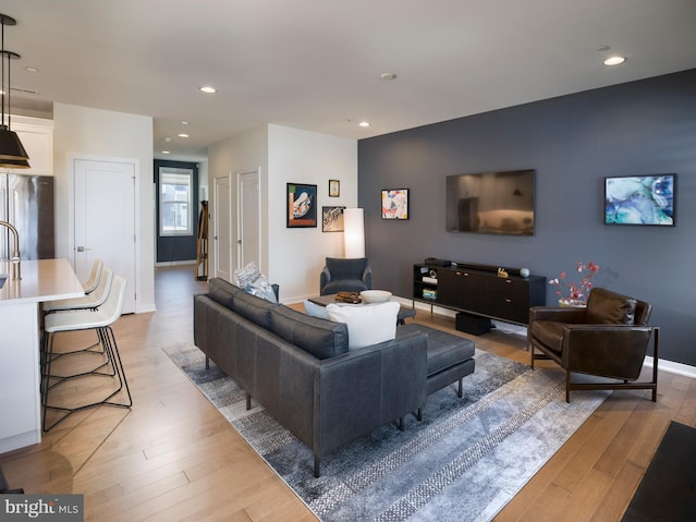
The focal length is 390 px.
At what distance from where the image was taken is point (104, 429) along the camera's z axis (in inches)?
104

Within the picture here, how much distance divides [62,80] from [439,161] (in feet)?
15.2

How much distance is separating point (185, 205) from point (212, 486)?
9971 mm

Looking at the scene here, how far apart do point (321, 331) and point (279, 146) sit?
450cm

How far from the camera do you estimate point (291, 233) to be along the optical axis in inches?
251

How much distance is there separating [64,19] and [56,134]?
8.89 ft

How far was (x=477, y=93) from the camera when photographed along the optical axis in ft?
14.3

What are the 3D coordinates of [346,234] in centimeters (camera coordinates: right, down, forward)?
(-2, -44, 669)

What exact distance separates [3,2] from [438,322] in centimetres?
525

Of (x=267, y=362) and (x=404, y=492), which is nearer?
(x=404, y=492)

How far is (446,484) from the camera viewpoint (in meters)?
2.16

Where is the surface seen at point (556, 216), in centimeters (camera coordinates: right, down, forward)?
(240, -52, 457)

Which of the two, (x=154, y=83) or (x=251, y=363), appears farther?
(x=154, y=83)

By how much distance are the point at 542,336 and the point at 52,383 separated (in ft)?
14.0

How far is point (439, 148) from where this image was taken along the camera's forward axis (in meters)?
5.78

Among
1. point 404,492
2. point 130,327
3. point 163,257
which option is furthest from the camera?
point 163,257

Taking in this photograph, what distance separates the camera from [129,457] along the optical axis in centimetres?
236

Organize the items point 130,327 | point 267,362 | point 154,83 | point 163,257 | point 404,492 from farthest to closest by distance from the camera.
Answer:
point 163,257
point 130,327
point 154,83
point 267,362
point 404,492

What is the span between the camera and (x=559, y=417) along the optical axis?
2902mm

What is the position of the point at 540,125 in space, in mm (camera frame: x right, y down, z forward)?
(2259, -1583, 4627)

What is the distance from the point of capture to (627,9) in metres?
2.58

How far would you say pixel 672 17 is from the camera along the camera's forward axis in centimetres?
268

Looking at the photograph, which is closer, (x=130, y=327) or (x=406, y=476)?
(x=406, y=476)
